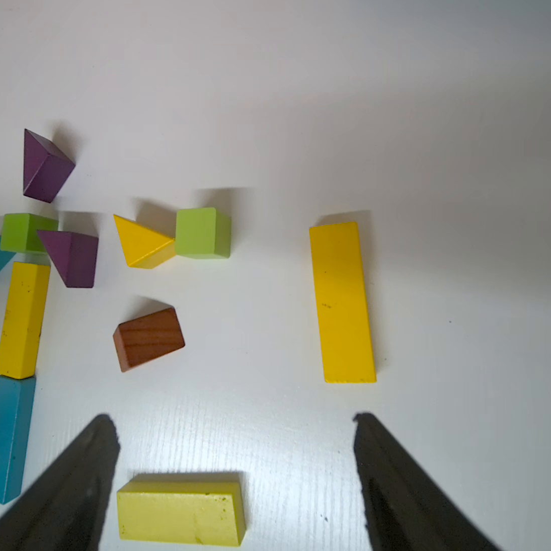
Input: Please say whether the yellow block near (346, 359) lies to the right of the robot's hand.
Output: Yes
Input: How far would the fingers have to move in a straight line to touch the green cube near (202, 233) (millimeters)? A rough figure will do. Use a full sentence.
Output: The Euclidean distance from the gripper fingertips to the green cube near (202, 233) is 145 millimeters.
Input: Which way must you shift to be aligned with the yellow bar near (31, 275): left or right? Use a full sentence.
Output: With the gripper as reference, the yellow bar near (31, 275) sits to the left.
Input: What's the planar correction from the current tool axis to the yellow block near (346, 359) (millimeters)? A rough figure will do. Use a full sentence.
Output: The gripper should go 70 millimeters to the right and 61 millimeters down.
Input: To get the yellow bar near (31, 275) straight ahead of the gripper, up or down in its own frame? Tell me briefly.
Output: It's down.
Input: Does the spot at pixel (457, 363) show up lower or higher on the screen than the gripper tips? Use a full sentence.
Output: In the frame, the spot at pixel (457, 363) appears higher than the gripper tips.
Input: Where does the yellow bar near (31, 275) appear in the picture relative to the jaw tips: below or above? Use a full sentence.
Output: In the picture, the yellow bar near (31, 275) is above the jaw tips.
